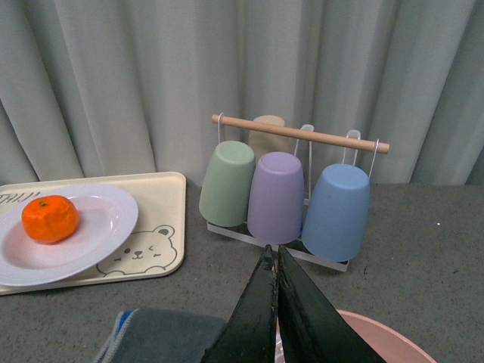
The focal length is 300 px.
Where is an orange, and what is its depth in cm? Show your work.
Pixel: (51, 215)
Endpoints: (39, 197), (60, 240)
Size in the image = √((60 - 39)² + (240 - 197)²) = 48 px
Real size ≈ 7.3 cm
Distance from the camera = focal length · real size / size in the image = 300 · 7.3 / 48 = 45.6 cm
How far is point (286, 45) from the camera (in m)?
0.48
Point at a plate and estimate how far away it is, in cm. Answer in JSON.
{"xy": [107, 207], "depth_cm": 52.8}
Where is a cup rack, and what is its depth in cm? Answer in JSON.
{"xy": [239, 232], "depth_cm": 48.4}
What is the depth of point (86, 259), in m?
0.41
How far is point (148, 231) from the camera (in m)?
0.50
